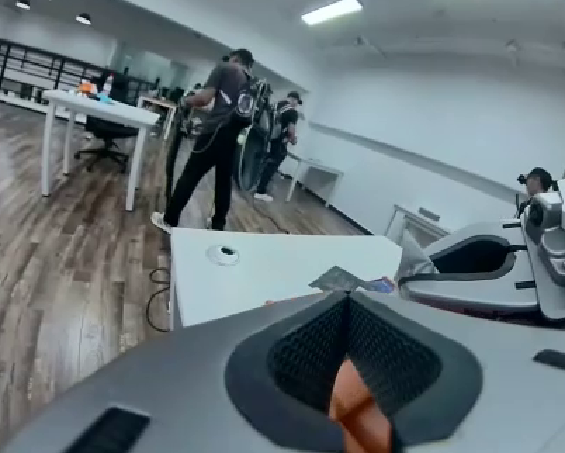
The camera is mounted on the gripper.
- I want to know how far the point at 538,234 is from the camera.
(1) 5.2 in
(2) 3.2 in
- 2
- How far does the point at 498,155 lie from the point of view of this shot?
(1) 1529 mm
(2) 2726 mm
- 1
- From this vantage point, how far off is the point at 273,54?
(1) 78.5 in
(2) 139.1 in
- 2
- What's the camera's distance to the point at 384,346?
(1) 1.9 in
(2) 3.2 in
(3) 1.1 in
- 2
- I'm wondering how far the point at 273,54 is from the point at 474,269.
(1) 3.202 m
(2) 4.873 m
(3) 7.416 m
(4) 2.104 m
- 2
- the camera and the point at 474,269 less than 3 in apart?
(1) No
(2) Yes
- 1
